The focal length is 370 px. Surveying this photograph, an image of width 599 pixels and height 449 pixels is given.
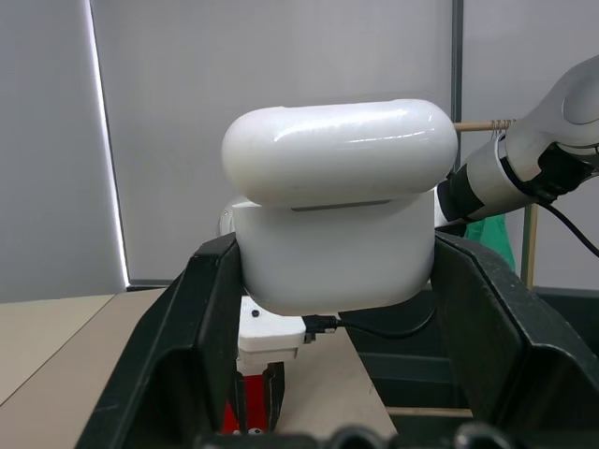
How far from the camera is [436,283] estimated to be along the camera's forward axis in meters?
0.10

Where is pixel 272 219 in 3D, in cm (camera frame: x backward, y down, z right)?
(-8.7, -0.1, -0.6)

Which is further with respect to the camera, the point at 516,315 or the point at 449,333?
the point at 449,333

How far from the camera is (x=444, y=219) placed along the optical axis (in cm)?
35.7

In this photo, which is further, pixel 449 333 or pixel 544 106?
pixel 544 106

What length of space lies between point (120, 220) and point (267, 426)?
39.89 inches

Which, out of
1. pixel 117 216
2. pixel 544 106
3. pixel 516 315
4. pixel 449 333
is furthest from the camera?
pixel 117 216

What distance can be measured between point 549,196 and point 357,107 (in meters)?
0.28

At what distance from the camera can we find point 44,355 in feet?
1.44

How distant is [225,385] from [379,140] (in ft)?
0.19

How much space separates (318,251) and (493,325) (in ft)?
0.13

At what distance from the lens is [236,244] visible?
0.10 metres

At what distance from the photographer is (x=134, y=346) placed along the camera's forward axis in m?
0.06

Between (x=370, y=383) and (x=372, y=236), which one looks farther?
(x=370, y=383)

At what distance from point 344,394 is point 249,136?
12.26 inches

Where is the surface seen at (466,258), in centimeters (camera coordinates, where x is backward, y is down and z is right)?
(-7.8, 0.7, 3.6)

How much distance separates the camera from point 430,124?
0.07 m

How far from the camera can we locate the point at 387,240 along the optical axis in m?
0.09

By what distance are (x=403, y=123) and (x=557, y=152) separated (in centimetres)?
25.9

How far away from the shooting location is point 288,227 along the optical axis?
0.09 metres

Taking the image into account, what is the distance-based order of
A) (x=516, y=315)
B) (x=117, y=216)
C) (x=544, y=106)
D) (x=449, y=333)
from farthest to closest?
1. (x=117, y=216)
2. (x=544, y=106)
3. (x=449, y=333)
4. (x=516, y=315)

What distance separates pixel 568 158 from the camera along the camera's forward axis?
0.872ft

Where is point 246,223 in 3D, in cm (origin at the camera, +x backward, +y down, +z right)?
(-9.0, -0.1, -1.3)
